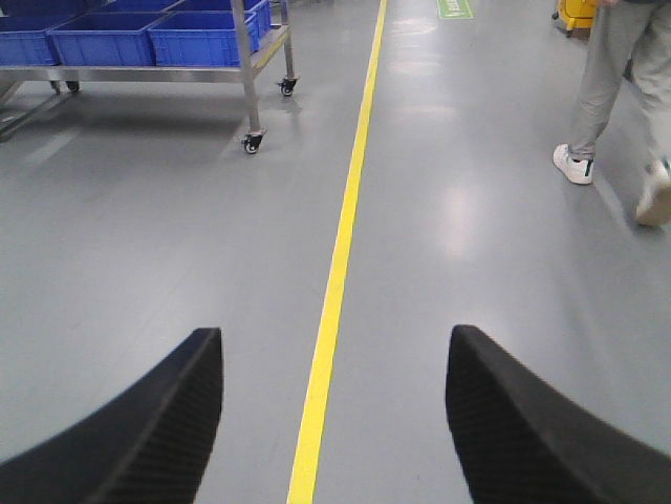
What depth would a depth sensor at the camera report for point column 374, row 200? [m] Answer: 2.1 metres.
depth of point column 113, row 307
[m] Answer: 1.7 metres.
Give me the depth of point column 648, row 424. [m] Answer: 1.3 metres.
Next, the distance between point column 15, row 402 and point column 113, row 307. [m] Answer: 0.4 metres.
